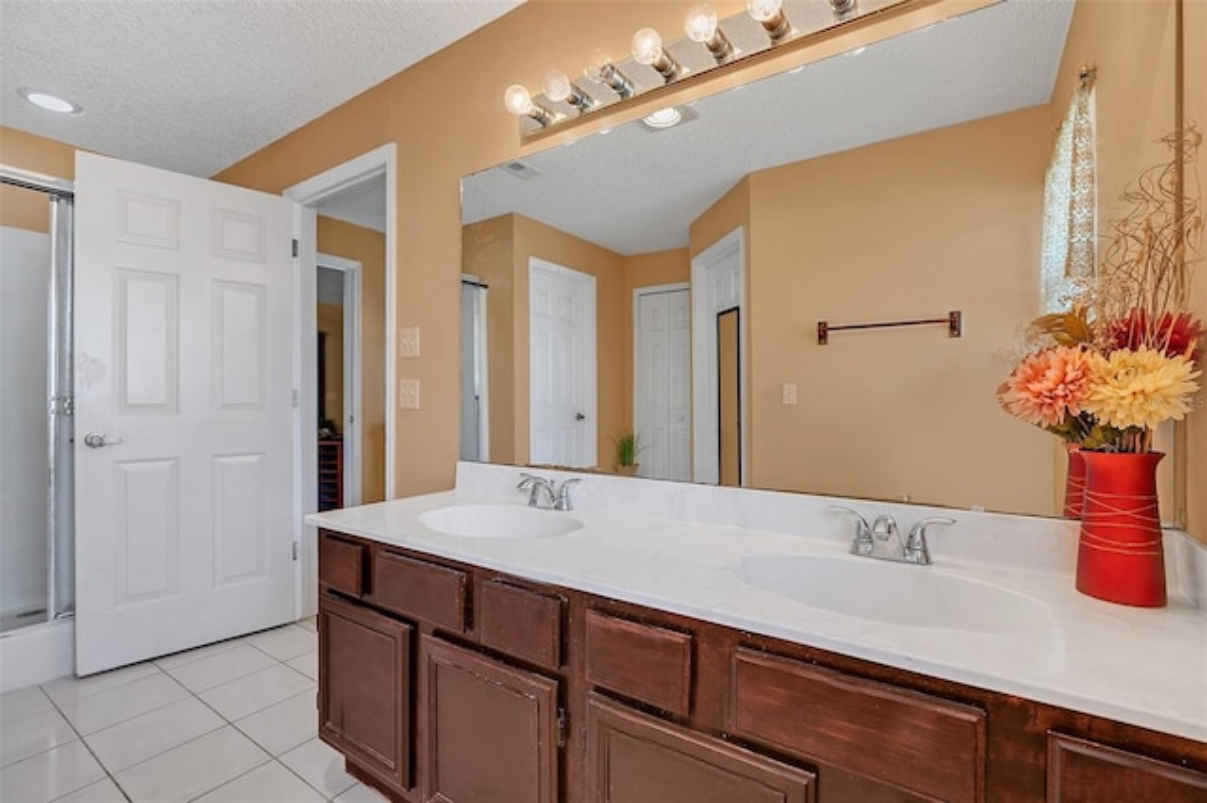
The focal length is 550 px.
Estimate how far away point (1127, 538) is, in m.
0.850
